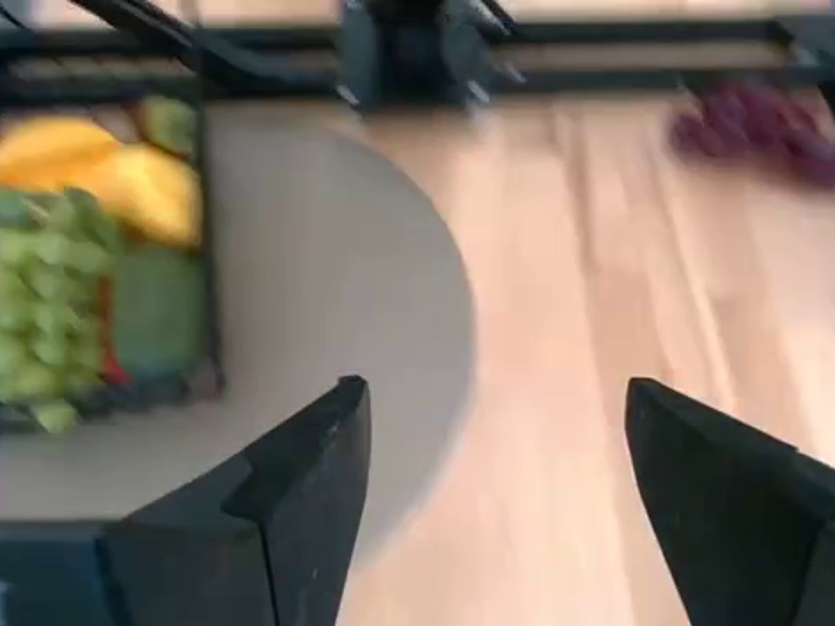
### Where does the ribbed yellow fruit near (45,156) sit laterally compared with the fingertips? Tell me briefly.
Around 10.7 inches to the left.

### How far does the hand have to reach forward to get level with the ribbed yellow fruit near (45,156)? Tell me briefly.
Looks like 11.9 inches.

